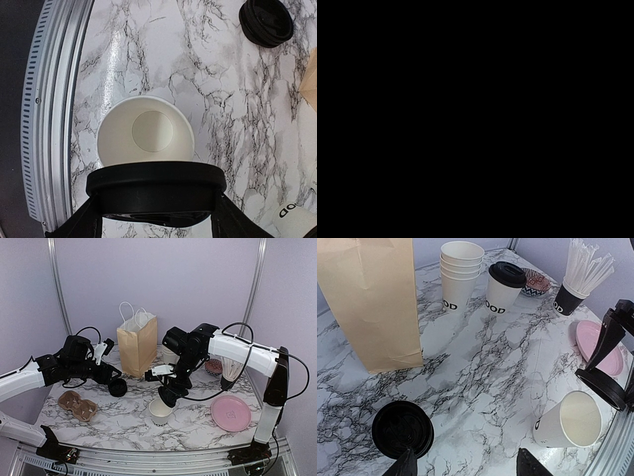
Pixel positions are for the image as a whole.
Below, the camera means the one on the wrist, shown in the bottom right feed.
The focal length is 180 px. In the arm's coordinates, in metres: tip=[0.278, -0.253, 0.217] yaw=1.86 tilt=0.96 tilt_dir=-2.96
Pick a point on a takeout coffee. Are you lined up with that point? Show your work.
Takeout coffee: at (504, 288)
Spot straight below the gripper: (447, 460)
Offset right in the image ≈ 0.102 m
Offset up in the image ≈ 0.316 m
Image right, in the arm's axes = (cos(yaw), sin(yaw)) = (cos(1.86), sin(1.86)) = (-0.285, 0.958)
Image up, in the arm's axes = (-sin(yaw), cos(yaw)) = (-0.958, -0.285)
Move = offset right × image right + offset up × image up = 0.102 × (-0.285, 0.958) + 0.316 × (-0.958, -0.285) = (-0.332, 0.008) m
Goal = tip + move = (0.278, -0.253) + (-0.332, 0.008) = (-0.054, -0.245) m
Length of the move = √((-0.332)² + 0.008²) = 0.332 m
Lined up (within 0.02 m)? 0.332 ≥ 0.02, so no
